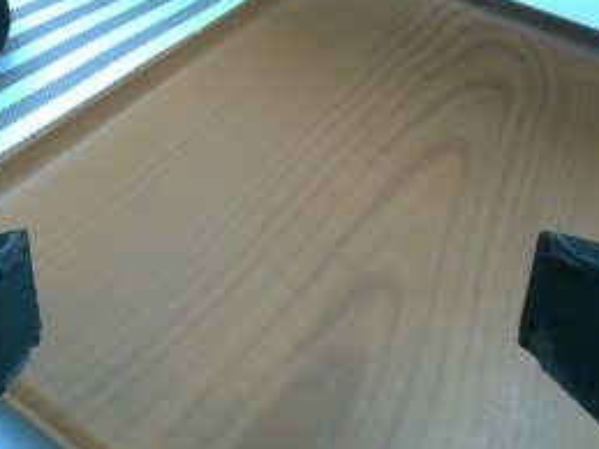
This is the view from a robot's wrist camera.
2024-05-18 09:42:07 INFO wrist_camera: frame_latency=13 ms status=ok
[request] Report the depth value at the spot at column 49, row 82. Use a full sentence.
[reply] The z-distance from the camera to the spot at column 49, row 82 is 23.2 cm.
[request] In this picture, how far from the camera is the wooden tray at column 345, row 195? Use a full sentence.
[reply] The range from the camera to the wooden tray at column 345, row 195 is 21.7 cm.
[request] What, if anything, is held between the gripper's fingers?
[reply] Nothing
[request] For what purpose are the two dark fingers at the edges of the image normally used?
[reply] They are normally used to grasp and hold objects.
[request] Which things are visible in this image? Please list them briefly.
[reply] Wood-grain surface, striped material, two dark gripper fingers
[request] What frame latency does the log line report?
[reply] The log line reports a frame latency of 13 ms.
